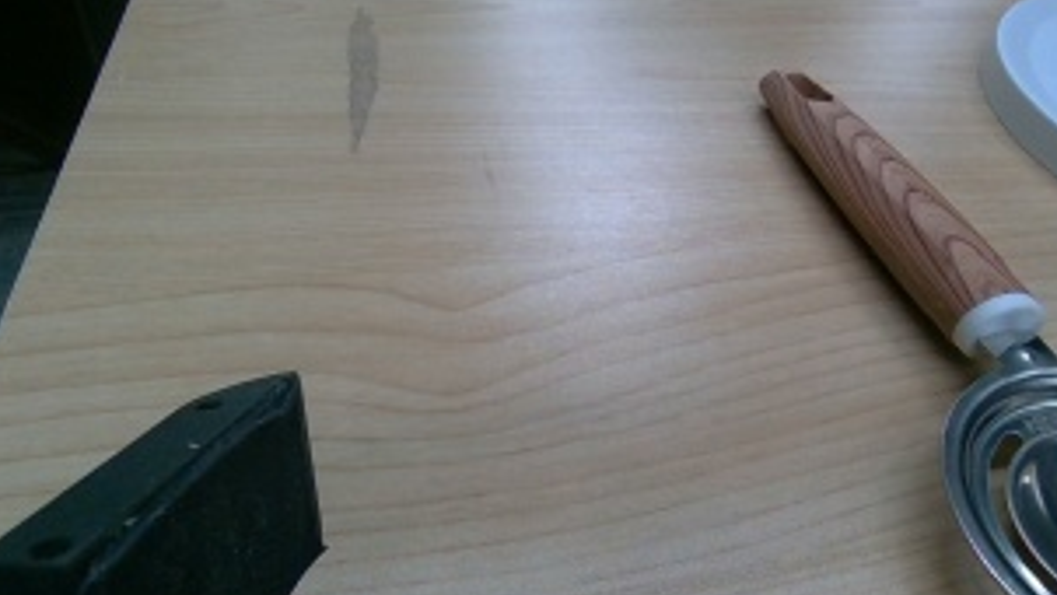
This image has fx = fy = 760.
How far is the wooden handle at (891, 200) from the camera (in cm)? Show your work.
Physical size ≈ 1.9 cm
Edges: (858, 229), (919, 176)
Size in pixels = √((919 - 858)² + (229 - 176)²) = 81 px
Distance from the camera = focal length × physical size / size in pixels = 760 × 1.9 / 81 = 17.8 cm
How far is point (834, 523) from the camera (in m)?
0.14
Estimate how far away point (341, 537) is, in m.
0.13
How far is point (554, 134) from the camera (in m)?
0.22
